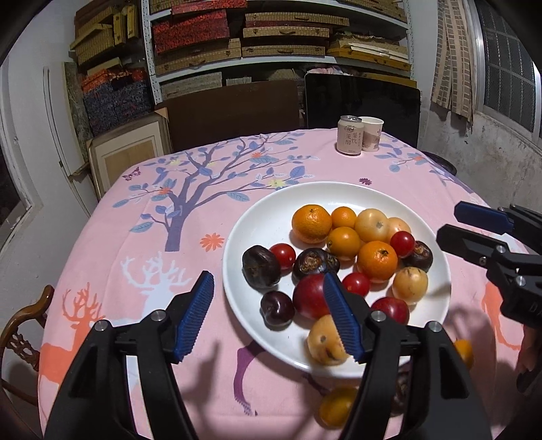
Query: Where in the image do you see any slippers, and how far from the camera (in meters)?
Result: The camera can't see the slippers from here.
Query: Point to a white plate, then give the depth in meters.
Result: (271, 216), 0.270 meters
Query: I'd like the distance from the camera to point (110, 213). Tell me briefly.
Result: From the viewpoint of this photo, point (110, 213) is 0.341 meters away.
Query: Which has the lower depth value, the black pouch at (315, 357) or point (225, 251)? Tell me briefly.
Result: I don't see any black pouch in this image.
